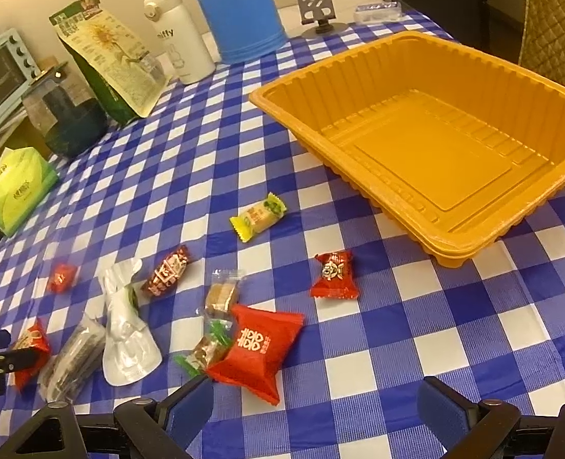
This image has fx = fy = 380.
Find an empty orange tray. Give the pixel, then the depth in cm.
(439, 140), 34 centimeters
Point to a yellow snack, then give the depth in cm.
(258, 216), 32 centimeters
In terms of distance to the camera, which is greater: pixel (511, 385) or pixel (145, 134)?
Pixel (145, 134)
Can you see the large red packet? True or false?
True
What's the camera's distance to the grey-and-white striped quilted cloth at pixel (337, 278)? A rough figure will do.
This image doesn't seem to have a grey-and-white striped quilted cloth in it.
